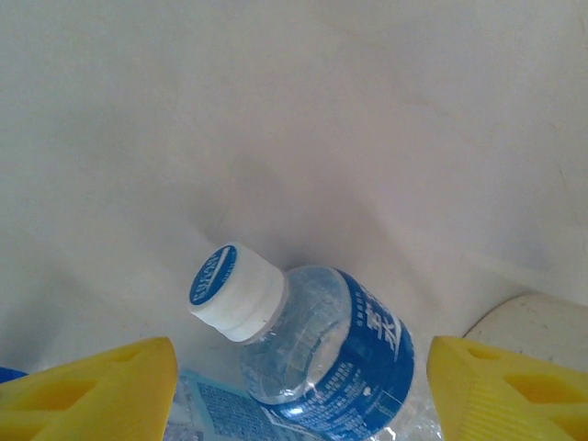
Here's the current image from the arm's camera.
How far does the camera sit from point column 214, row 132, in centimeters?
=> 14.9 centimeters.
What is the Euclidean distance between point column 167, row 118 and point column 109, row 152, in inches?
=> 1.0 inches.
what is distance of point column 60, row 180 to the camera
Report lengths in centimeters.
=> 12.7 centimeters.
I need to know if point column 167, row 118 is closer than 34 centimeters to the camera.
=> Yes.
